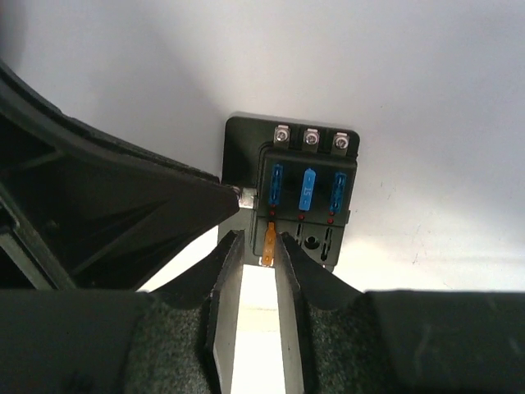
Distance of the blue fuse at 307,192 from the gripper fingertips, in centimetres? My estimate: 3.7 centimetres.
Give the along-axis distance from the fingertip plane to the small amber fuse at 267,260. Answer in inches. Close to 0.4 inches.
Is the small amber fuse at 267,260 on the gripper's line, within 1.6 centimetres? nope
